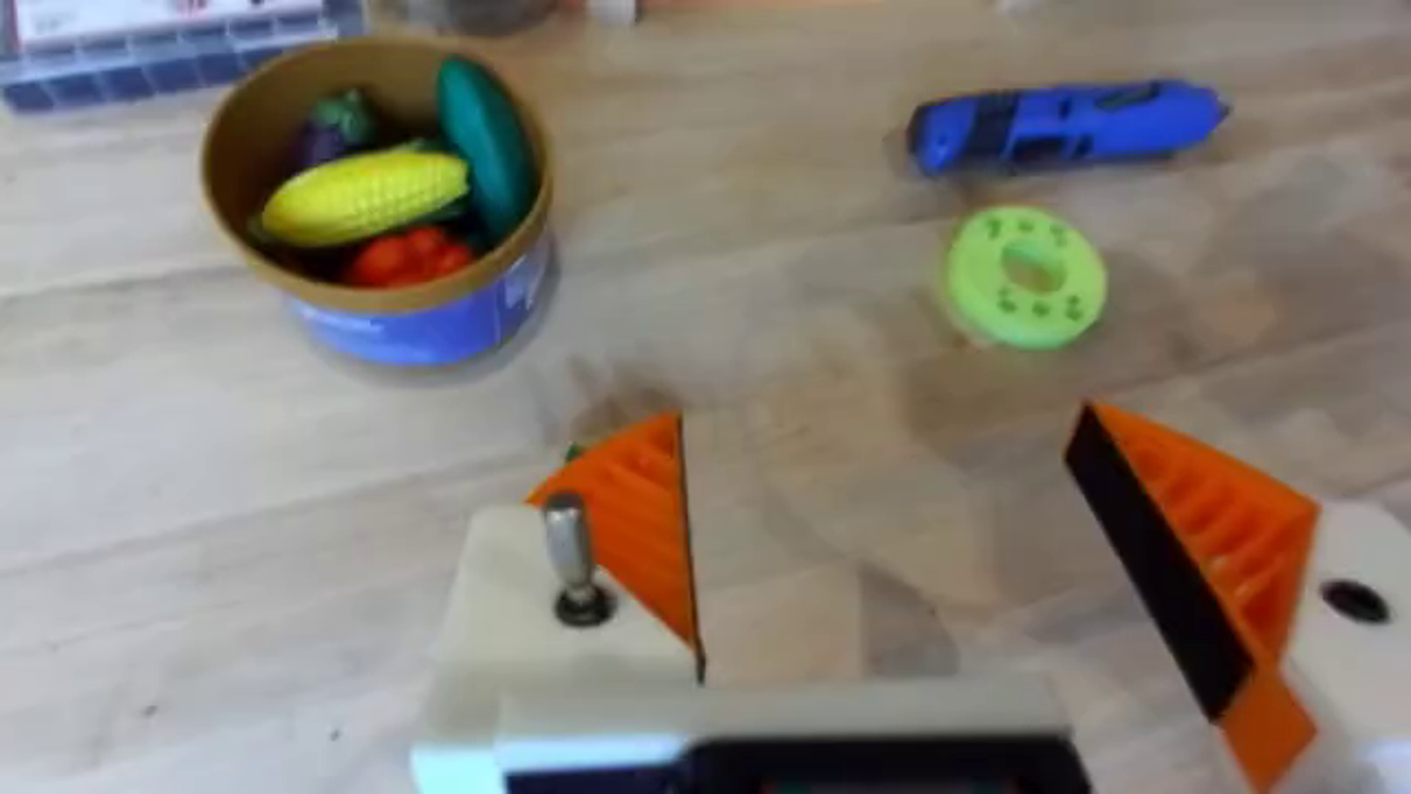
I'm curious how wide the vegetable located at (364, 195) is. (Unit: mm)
roughly 34 mm
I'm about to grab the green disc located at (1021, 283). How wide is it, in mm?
roughly 89 mm
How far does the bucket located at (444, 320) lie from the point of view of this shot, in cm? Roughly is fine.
roughly 35 cm
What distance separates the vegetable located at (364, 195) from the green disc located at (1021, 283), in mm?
roughly 348 mm
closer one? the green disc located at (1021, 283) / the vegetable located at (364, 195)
the vegetable
